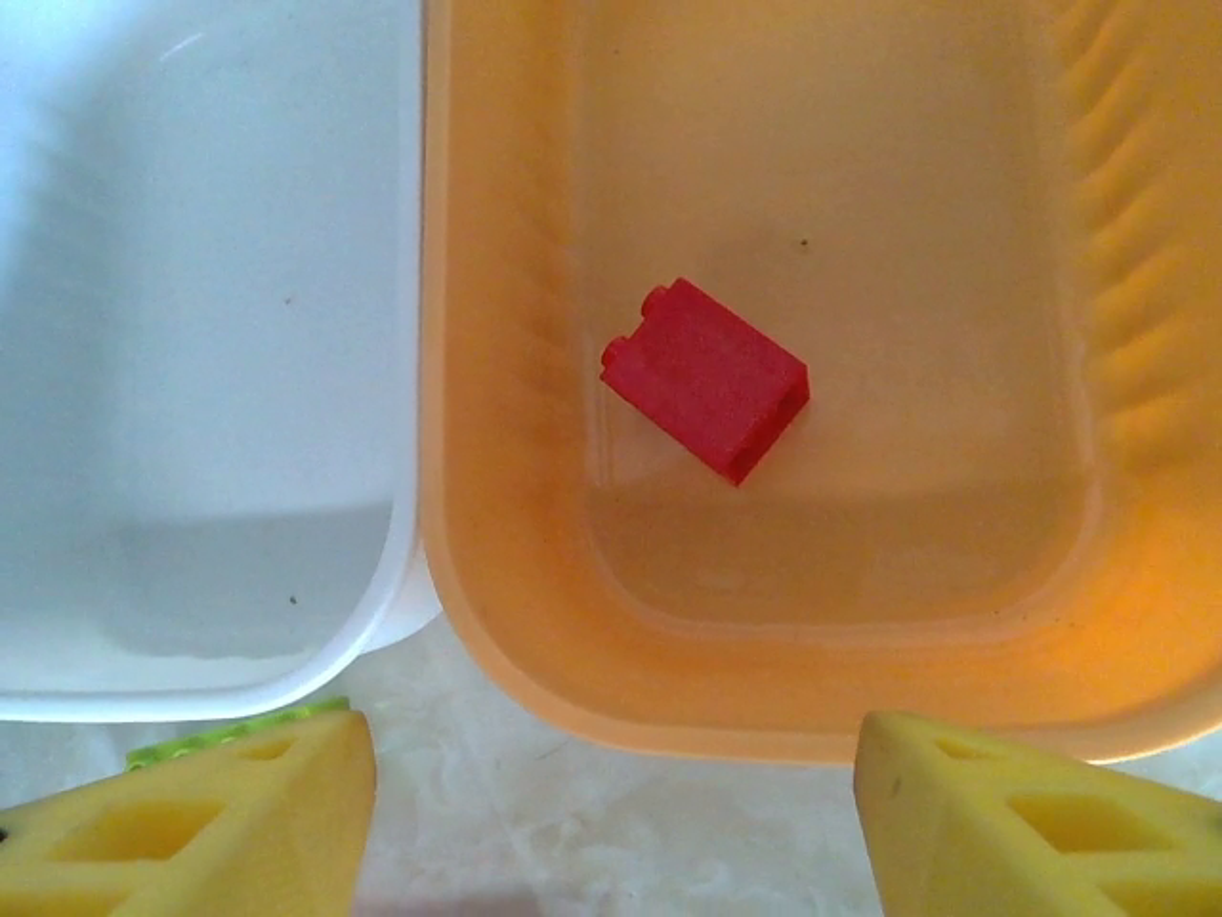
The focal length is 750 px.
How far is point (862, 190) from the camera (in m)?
0.205
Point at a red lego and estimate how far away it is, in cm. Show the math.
Location: (697, 371)
Edge pixels: (642, 324), (780, 433)
Size in pixels = sqrt((780 - 642)^2 + (433 - 324)^2) = 176 px
Real size: about 4.4 cm
Depth = focal length * real size / size in pixels = 750 * 4.4 / 176 = 18.8 cm
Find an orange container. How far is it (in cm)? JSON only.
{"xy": [957, 199], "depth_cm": 19.8}
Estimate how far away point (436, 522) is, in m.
0.154
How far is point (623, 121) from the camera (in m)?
0.226
